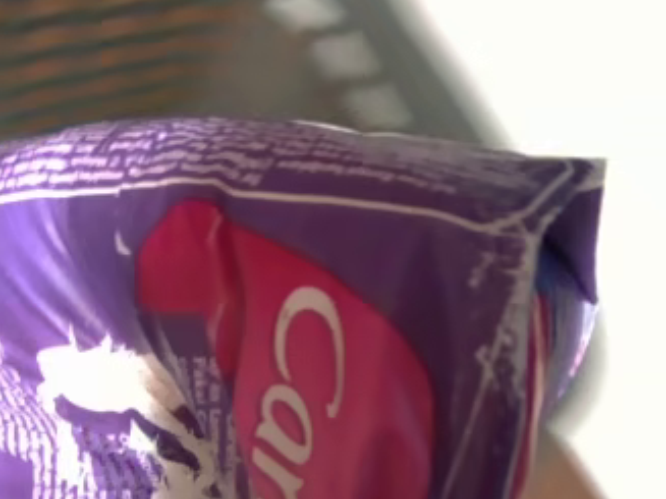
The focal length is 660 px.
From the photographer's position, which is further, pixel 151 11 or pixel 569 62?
pixel 569 62

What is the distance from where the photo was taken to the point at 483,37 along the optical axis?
0.543m

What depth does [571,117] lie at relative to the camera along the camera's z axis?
1.679 feet

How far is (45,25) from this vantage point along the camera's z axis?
31.9 cm

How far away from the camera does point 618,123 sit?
1.601 feet

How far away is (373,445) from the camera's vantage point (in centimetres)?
6.4

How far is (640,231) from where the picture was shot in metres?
0.506

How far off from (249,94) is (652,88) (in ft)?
0.926

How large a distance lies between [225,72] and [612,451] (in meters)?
0.481

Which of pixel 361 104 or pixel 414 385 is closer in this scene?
pixel 414 385

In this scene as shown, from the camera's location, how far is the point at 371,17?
0.359 meters

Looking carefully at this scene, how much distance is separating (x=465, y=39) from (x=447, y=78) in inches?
9.06

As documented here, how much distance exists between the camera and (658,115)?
0.465m

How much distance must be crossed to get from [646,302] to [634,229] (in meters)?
0.063

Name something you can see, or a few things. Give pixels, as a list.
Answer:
- purple snack packet (220,381)

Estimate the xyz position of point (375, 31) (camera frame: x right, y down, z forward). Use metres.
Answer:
(0.024, -0.117, 0.360)

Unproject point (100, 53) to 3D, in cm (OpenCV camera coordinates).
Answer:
(-12.0, -10.1, 35.4)
